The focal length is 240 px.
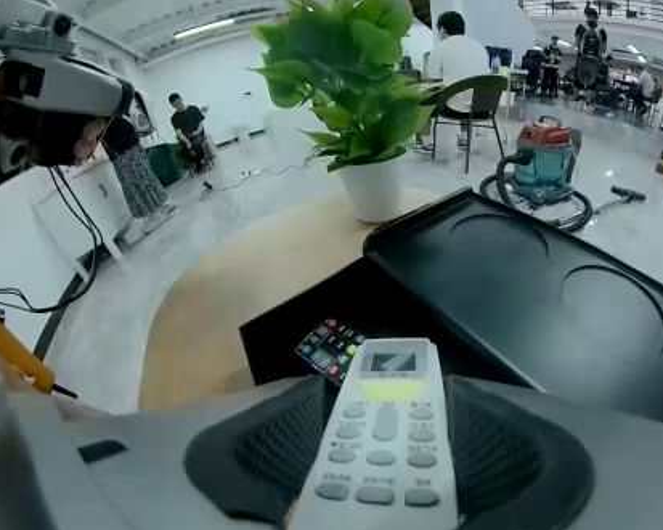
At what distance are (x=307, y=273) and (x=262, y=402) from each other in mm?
240

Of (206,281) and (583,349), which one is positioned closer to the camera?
(583,349)

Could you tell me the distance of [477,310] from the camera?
128mm

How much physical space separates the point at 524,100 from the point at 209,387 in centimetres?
465.6

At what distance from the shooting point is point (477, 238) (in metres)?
0.176

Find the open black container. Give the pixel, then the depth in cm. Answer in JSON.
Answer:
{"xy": [286, 313], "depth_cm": 19.5}

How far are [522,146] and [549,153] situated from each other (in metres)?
0.148

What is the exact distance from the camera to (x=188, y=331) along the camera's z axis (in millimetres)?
291

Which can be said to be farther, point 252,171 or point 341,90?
point 252,171

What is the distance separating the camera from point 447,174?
1.577 metres

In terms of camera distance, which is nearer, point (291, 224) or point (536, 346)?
point (536, 346)

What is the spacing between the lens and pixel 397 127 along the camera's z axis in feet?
0.863

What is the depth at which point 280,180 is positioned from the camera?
233.7 centimetres

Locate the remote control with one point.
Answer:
(382, 463)

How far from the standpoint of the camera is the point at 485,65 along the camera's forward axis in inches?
40.22

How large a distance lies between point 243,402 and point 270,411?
10 millimetres

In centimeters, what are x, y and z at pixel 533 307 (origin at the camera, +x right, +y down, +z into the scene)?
(12.1, 2.7, 11.5)

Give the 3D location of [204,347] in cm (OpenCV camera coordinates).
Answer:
(-14.6, 9.3, 26.5)

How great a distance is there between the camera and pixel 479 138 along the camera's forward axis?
6.875 feet
